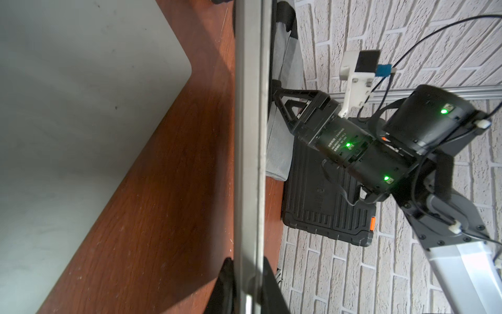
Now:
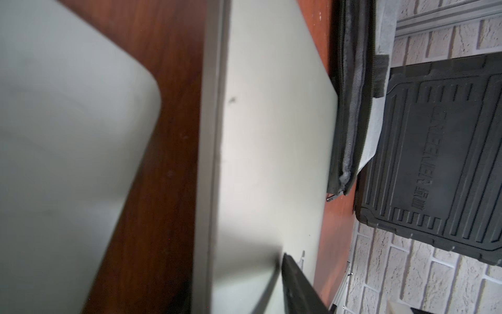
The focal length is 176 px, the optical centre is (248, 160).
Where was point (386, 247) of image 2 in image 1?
[305, 252]
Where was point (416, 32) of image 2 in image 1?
hidden
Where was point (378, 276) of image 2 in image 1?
[301, 278]
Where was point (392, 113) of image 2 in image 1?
[302, 144]
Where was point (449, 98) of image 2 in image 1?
hidden
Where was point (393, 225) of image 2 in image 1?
[305, 224]
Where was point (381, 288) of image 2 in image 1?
[303, 289]
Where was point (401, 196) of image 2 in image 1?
[309, 201]
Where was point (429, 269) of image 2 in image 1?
[332, 265]
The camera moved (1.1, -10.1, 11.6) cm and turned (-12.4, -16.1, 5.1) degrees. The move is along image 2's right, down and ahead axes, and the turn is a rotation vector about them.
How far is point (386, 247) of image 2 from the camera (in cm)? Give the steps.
Match in image 1: (305, 252)
Lens distortion: small, but non-square pixels can throw off triangulation
Depth ≈ 59.2 cm
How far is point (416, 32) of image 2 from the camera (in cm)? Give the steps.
Match in image 1: hidden, so can't triangulate
Depth ≈ 52.8 cm
